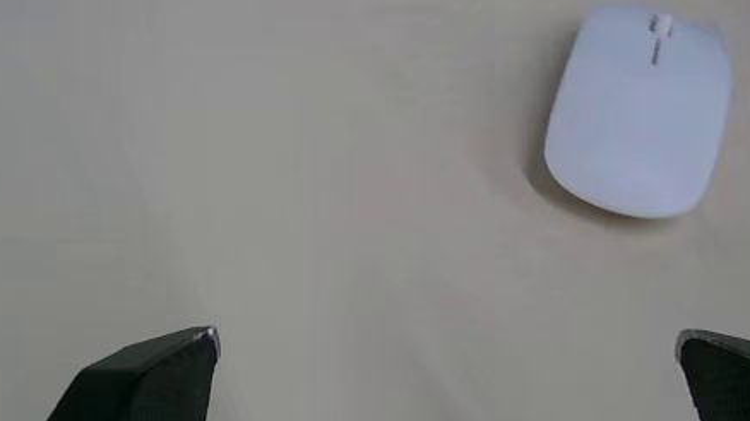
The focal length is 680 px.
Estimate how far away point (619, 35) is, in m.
0.26
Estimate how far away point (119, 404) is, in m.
0.07
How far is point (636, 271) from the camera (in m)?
0.21
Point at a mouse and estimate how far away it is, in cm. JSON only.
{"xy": [665, 69], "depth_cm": 24.7}
